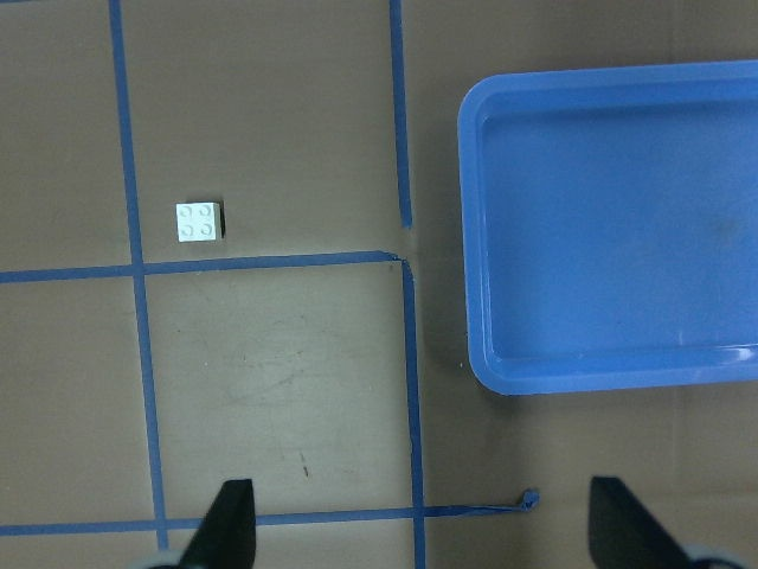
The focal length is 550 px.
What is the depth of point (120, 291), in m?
0.494
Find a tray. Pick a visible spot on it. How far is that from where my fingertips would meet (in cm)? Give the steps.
Where the fingertips would meet: at (424, 484), depth ~ 16.0 cm
Tray: at (609, 180), depth ~ 48.2 cm
Ahead = object depth - fingertip depth = 48.2 - 16.0 = 32.2 cm
Right of the fingertips ~ 18.7 cm
Down from the fingertips ~ -15.1 cm
Straight-line distance = sqrt(ahead**2 + right**2 + down**2) = sqrt(32.2**2 + 18.7**2 + (-15.1)**2) = 40.2 cm
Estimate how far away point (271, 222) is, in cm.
48.9
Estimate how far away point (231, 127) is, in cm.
48.3
